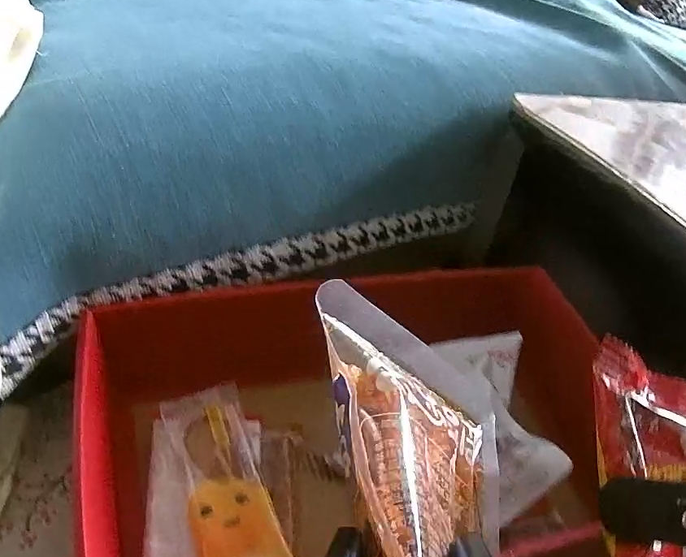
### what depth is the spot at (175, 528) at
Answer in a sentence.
The camera sees the spot at (175, 528) at a depth of 26.1 centimeters.

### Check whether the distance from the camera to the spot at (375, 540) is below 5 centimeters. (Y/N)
N

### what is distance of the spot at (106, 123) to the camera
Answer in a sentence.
Along the camera's viewing axis, the spot at (106, 123) is 30.4 centimeters out.

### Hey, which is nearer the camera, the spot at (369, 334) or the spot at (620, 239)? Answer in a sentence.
Of the spot at (620, 239) and the spot at (369, 334), the one nearer the lens is the spot at (369, 334).

